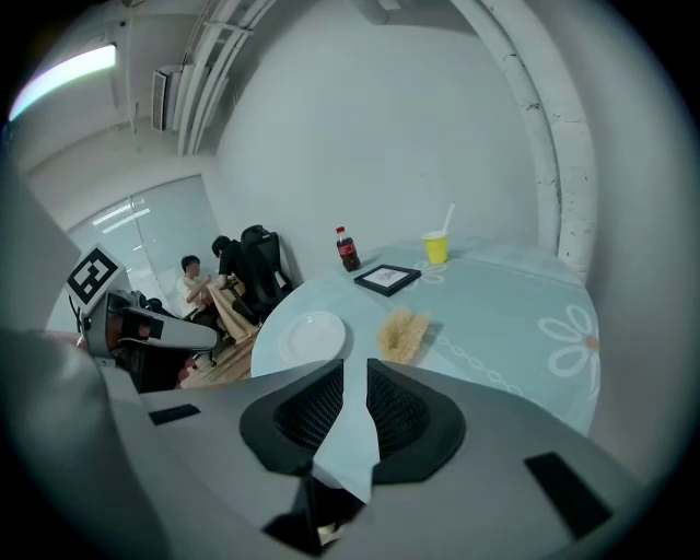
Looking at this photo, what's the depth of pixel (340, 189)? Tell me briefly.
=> The camera sees pixel (340, 189) at a depth of 97.5 cm.
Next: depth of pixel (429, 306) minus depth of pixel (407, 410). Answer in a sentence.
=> The additional distance from the camera to pixel (429, 306), beyond pixel (407, 410), is 21.6 cm.
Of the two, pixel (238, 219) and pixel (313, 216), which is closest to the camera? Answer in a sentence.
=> Looking at pixel (238, 219) and pixel (313, 216), the camera sits closer to pixel (313, 216).
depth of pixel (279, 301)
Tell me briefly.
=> The camera sees pixel (279, 301) at a depth of 150.1 cm.
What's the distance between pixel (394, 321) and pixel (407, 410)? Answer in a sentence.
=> In the real scene, pixel (394, 321) and pixel (407, 410) are separated by 18.0 cm, point to point.
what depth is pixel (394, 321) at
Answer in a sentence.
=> As far as I can tell, pixel (394, 321) is 23.9 cm from the camera.
